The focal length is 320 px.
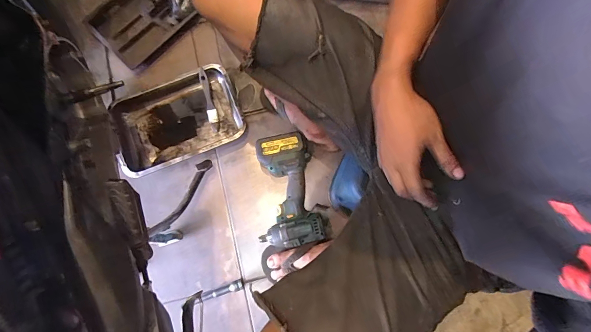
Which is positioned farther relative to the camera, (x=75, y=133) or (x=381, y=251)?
(x=75, y=133)

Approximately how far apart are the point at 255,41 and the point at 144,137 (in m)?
0.526

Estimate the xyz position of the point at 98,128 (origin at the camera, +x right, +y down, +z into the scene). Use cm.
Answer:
(-37.9, -7.2, 60.0)

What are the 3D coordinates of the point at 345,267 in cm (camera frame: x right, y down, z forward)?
(6.5, 13.3, 43.1)

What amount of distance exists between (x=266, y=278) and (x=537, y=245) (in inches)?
23.72

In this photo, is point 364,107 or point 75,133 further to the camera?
point 75,133

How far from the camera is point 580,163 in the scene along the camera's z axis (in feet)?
0.689

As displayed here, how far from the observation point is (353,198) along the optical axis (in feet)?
2.122

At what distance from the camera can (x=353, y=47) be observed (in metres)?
0.472

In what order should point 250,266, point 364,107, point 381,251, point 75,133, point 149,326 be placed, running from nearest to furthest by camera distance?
point 149,326
point 381,251
point 364,107
point 75,133
point 250,266

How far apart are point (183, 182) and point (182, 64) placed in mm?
336

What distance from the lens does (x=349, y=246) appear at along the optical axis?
17.71 inches

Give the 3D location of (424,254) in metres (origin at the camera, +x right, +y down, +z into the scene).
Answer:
(0.174, 0.120, 0.451)

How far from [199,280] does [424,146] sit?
61.3cm

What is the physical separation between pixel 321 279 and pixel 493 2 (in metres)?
0.339

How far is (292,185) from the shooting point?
0.756 m

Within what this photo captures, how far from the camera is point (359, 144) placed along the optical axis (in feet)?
1.699

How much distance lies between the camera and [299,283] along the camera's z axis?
419mm

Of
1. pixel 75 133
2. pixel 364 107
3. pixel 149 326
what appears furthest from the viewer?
pixel 75 133

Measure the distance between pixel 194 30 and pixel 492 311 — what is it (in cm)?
104.8

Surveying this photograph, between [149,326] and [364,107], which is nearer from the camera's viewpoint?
[149,326]

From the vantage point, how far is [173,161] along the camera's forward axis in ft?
2.537

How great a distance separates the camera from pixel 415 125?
392 mm
